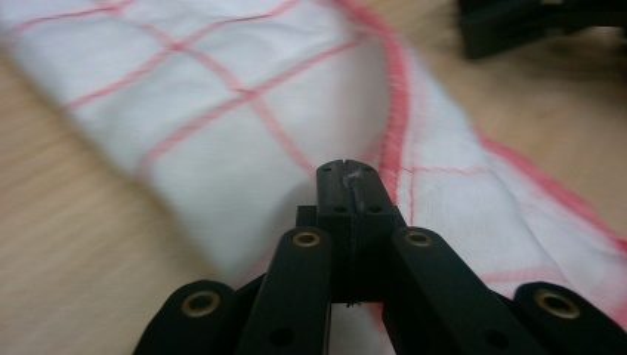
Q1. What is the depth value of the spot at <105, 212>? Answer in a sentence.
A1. The depth of the spot at <105, 212> is 4 in.

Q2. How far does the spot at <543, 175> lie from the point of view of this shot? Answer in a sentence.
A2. Judging by eye, the spot at <543, 175> is 6 in from the camera.

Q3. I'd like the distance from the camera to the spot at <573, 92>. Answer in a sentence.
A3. From the viewpoint of this photo, the spot at <573, 92> is 7 in away.

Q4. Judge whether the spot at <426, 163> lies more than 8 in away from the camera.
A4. No.

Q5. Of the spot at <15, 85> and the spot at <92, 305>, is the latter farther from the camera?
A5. No.

